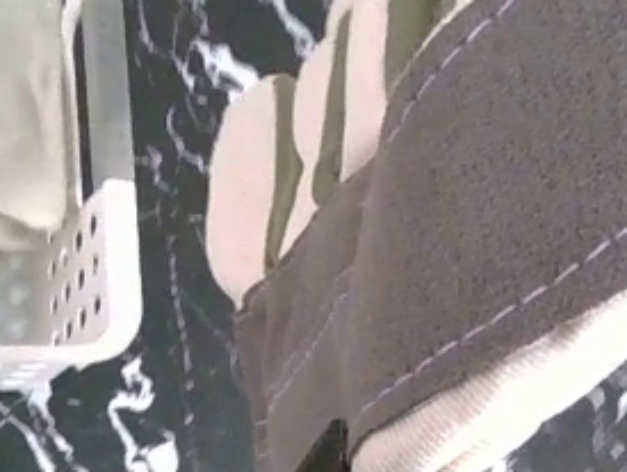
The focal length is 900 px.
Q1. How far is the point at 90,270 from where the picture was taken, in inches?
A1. 12.7 inches

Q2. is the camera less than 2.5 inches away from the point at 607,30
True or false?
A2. false

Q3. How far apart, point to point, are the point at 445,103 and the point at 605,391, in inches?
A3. 17.8 inches

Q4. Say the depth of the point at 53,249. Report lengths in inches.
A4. 14.1 inches

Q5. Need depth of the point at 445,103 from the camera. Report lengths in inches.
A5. 4.5 inches

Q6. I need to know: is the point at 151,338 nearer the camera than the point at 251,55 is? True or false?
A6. true

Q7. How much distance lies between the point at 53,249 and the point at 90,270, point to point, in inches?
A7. 1.7 inches

